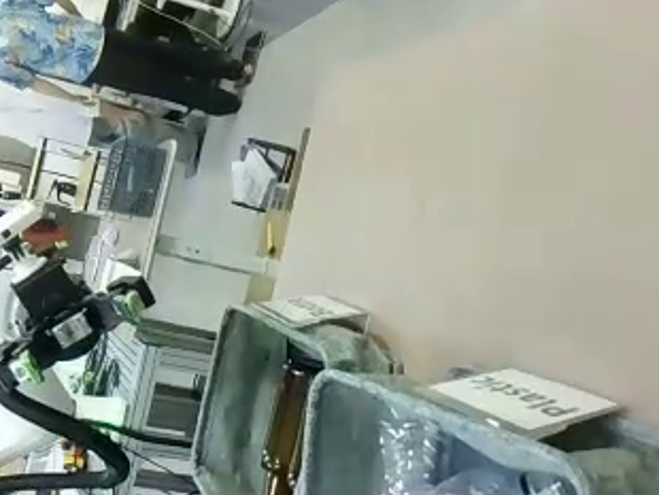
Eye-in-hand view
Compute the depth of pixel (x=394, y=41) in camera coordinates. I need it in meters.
2.837
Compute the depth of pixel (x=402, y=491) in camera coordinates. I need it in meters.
0.553
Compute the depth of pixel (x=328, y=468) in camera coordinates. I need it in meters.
0.563
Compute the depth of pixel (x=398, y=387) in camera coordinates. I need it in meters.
0.471
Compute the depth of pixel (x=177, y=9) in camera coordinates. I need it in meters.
4.928
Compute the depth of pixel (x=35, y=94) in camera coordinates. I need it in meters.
4.504
